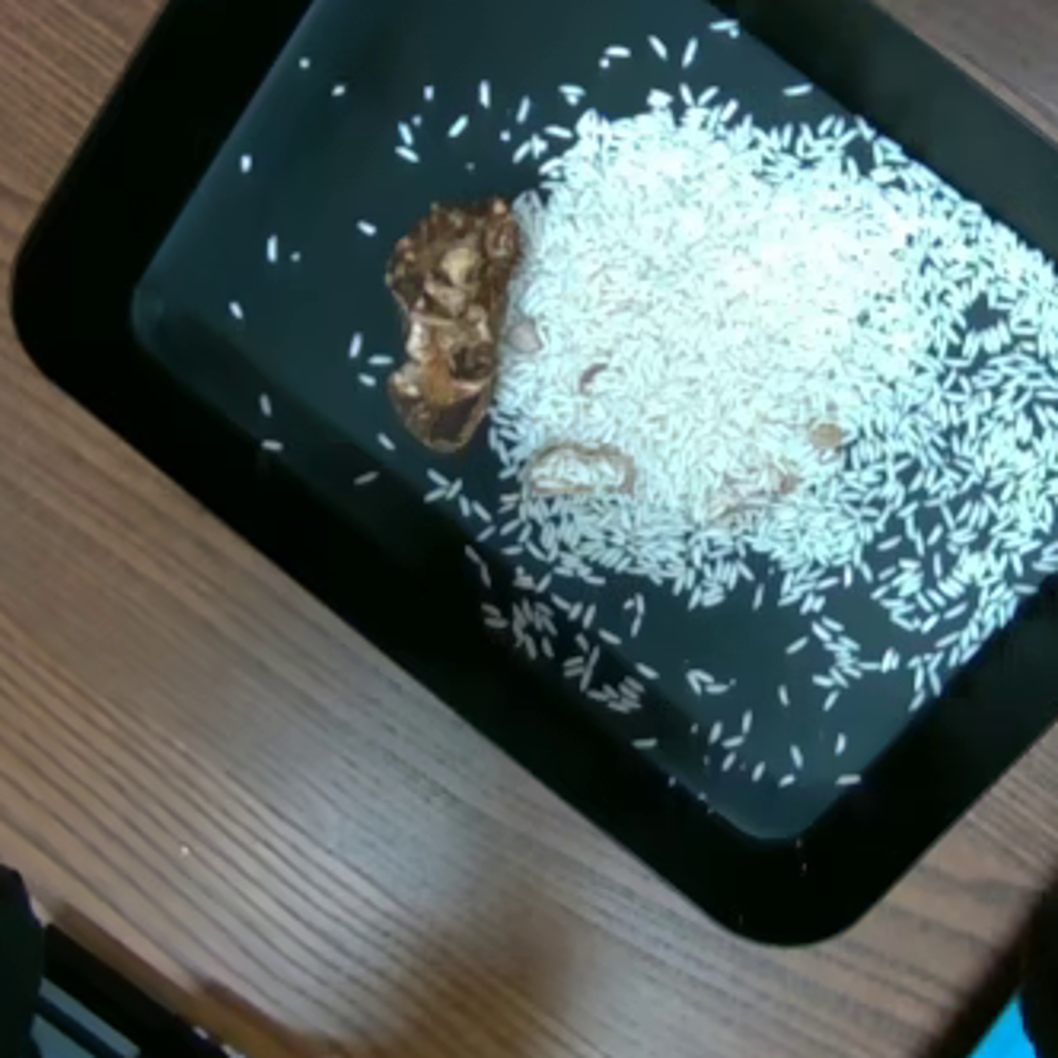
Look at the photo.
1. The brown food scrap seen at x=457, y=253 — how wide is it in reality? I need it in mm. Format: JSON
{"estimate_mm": 25}
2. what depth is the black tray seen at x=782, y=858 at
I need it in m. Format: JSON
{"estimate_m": 0.288}
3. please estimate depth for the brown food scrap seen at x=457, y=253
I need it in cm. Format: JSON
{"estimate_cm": 25.3}
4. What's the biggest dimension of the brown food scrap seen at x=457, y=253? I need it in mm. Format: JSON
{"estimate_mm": 59}
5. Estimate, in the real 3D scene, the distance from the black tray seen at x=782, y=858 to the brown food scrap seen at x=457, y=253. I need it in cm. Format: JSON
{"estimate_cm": 18.4}
